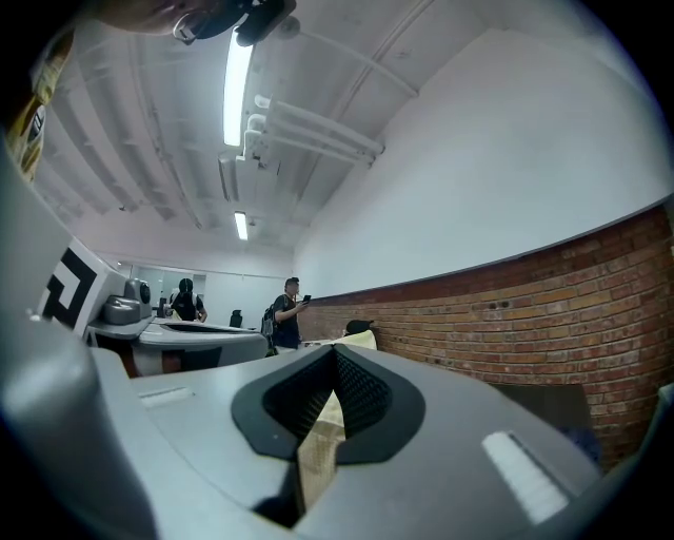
Operator: what's the real distance point <380, 126> to point <457, 251>
Robot: 1.62 meters
Operator: Work out whether point <388, 147> or point <200, 246> is the more distant one.
Robot: point <200, 246>
Operator: For this image, determine the depth of point <457, 251>.
Robot: 0.79 meters
